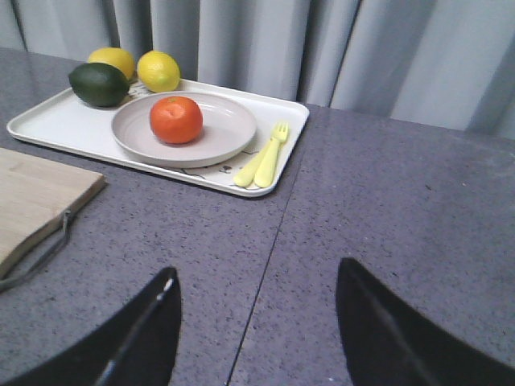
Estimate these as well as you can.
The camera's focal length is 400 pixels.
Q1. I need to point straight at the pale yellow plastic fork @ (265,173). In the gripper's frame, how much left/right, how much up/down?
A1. 8 mm to the right, 90 mm down

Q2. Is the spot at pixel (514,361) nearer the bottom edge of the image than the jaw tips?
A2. yes

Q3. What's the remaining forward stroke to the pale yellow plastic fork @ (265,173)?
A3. around 370 mm

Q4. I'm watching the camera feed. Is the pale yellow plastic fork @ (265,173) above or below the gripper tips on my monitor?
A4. above

